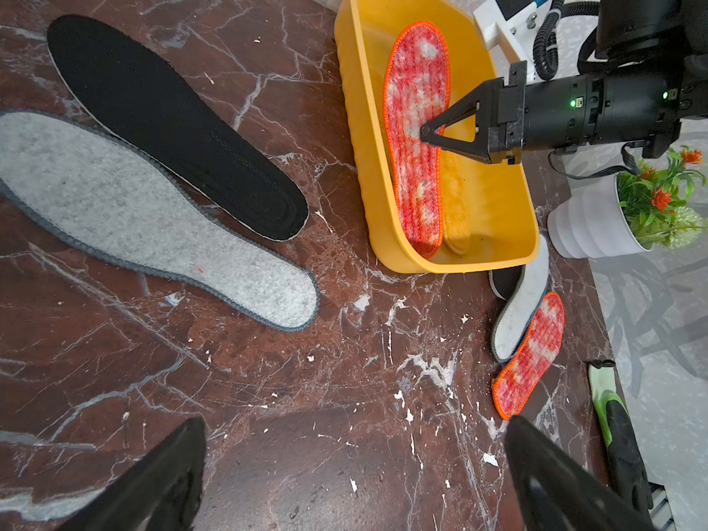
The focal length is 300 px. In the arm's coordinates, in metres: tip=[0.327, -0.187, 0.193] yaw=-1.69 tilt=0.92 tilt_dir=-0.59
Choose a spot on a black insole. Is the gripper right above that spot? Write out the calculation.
Black insole: pixel (172, 123)
Going straight down, the gripper lands at: (244, 395)
Offset right in the image ~ -0.084 m
Offset up in the image ~ 0.205 m
Image right, in the arm's axes = (cos(yaw), sin(yaw)) = (cos(-1.69), sin(-1.69)) = (-0.119, -0.993)
Image up, in the arm's axes = (-sin(yaw), cos(yaw)) = (0.993, -0.119)
Move = offset right * image right + offset up * image up = -0.084 * (-0.119, -0.993) + 0.205 * (0.993, -0.119) = (0.214, 0.059) m
Target = tip + move = (0.327, -0.187) + (0.214, 0.059) = (0.541, -0.128) m
Length of the move = sqrt(0.214**2 + 0.059**2) = 0.222 m
Lined up (within 0.02 m)? 0.222 >= 0.02, so no
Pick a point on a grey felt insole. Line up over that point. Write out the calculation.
Grey felt insole: pixel (140, 217)
Going straight down, the gripper lands at: (244, 395)
Offset right in the image ~ -0.091 m
Offset up in the image ~ 0.123 m
Image right, in the arm's axes = (cos(yaw), sin(yaw)) = (cos(-1.69), sin(-1.69)) = (-0.119, -0.993)
Image up, in the arm's axes = (-sin(yaw), cos(yaw)) = (0.993, -0.119)
Move = offset right * image right + offset up * image up = -0.091 * (-0.119, -0.993) + 0.123 * (0.993, -0.119) = (0.133, 0.076) m
Target = tip + move = (0.327, -0.187) + (0.133, 0.076) = (0.460, -0.111) m
Length of the move = sqrt(0.133**2 + 0.076**2) = 0.153 m
Lined up before moving (within 0.02 m)? 0.153 >= 0.02, so no
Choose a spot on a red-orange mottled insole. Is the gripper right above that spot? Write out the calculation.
Red-orange mottled insole: pixel (416, 193)
Going straight down, the gripper lands at: (244, 395)
Offset right in the image ~ 0.159 m
Offset up in the image ~ 0.199 m
Image right, in the arm's axes = (cos(yaw), sin(yaw)) = (cos(-1.69), sin(-1.69)) = (-0.119, -0.993)
Image up, in the arm's axes = (-sin(yaw), cos(yaw)) = (0.993, -0.119)
Move = offset right * image right + offset up * image up = 0.159 * (-0.119, -0.993) + 0.199 * (0.993, -0.119) = (0.179, -0.182) m
Target = tip + move = (0.327, -0.187) + (0.179, -0.182) = (0.506, -0.369) m
Length of the move = sqrt(0.179**2 + (-0.182)**2) = 0.255 m
Lined up (within 0.02 m)? 0.255 >= 0.02, so no
